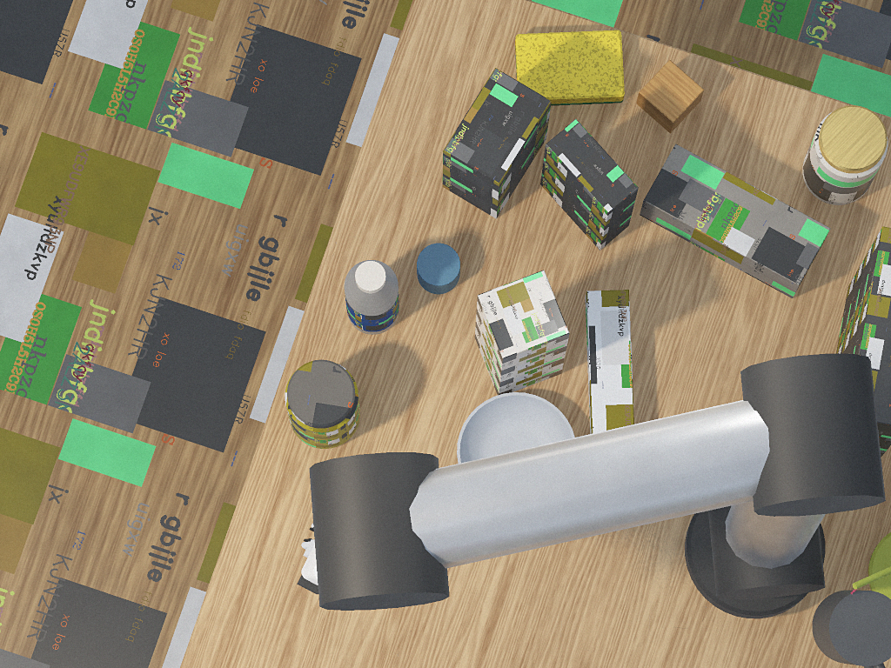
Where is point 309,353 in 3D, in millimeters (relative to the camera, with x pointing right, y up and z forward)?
(-139, -20, 3672)

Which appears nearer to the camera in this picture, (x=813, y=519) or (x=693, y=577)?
(x=813, y=519)

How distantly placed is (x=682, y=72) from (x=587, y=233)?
0.192 m

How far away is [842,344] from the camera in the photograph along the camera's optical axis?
361.0cm

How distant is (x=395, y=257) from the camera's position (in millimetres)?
3691

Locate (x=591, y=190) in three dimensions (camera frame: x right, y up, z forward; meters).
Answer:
(0.143, 0.141, 3.526)

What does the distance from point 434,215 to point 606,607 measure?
0.442 m

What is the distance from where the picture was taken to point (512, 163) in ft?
11.665

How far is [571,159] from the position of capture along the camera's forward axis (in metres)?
3.531

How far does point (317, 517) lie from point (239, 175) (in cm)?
159.1

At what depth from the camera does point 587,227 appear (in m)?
3.658

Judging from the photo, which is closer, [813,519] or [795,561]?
[813,519]

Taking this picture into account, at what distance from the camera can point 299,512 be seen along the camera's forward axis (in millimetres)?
3641

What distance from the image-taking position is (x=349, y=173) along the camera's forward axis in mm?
4485

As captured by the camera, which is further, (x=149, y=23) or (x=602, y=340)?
(x=149, y=23)

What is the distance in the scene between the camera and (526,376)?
3600 mm

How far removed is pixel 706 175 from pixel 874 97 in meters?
0.920
